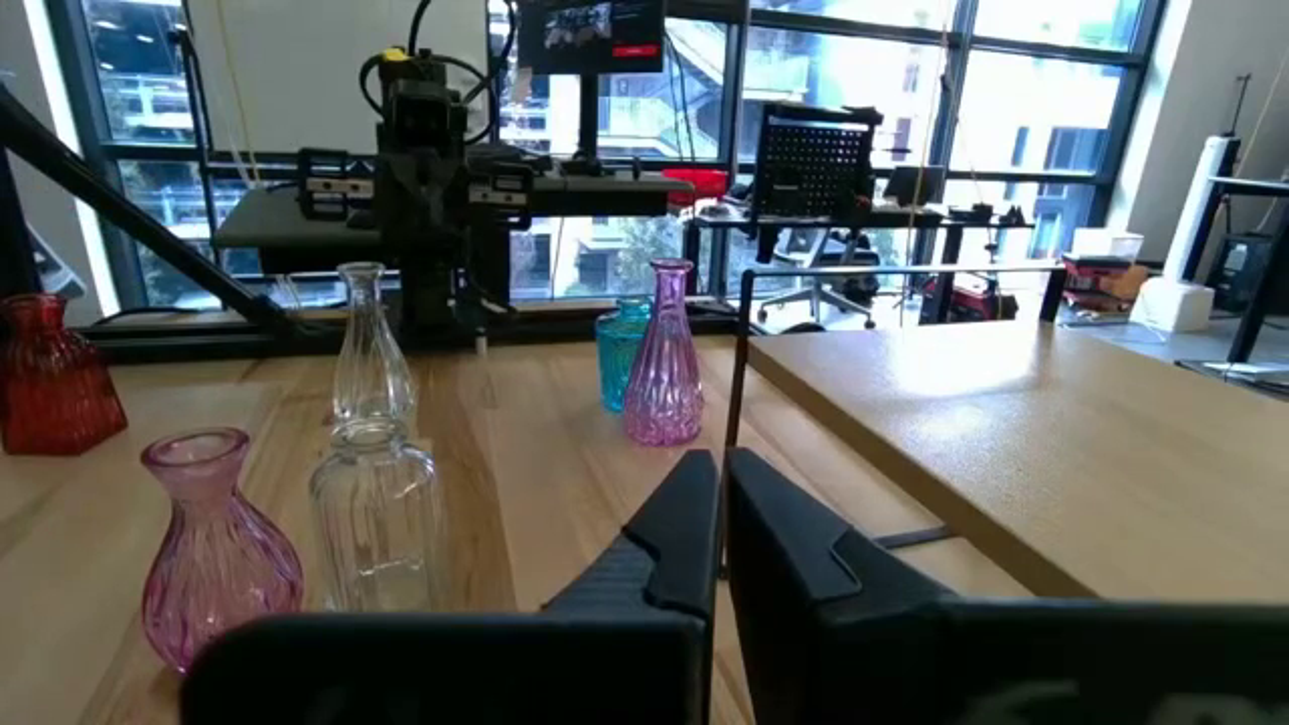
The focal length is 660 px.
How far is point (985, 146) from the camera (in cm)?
419.9
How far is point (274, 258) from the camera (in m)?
0.99
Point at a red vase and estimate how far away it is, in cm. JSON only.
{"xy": [65, 413], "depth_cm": 46.7}
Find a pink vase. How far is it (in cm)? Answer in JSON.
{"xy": [665, 389], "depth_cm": 52.5}
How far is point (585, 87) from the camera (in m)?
1.45
